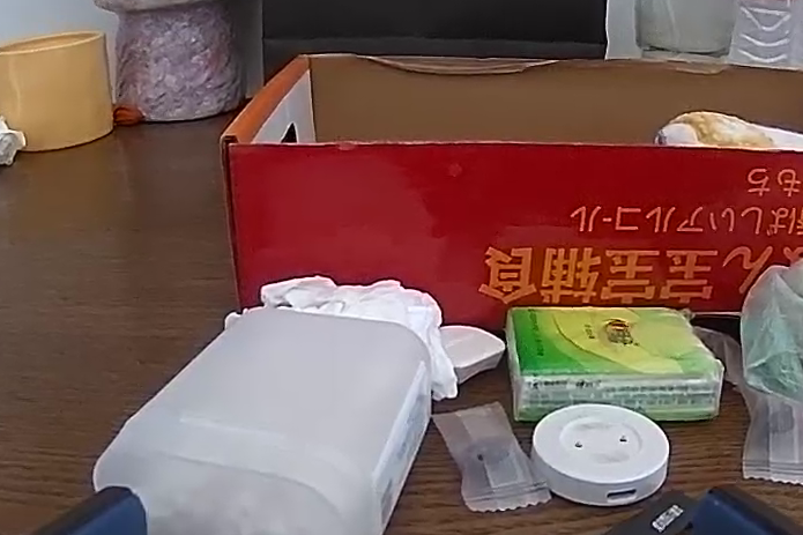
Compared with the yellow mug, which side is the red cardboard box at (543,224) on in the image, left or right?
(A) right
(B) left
(A) right
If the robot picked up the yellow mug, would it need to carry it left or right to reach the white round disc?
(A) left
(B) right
(B) right
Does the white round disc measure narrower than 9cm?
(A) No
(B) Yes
(B) Yes
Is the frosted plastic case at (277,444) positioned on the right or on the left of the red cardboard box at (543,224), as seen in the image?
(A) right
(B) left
(B) left
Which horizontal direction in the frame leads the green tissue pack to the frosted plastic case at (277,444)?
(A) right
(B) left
(B) left
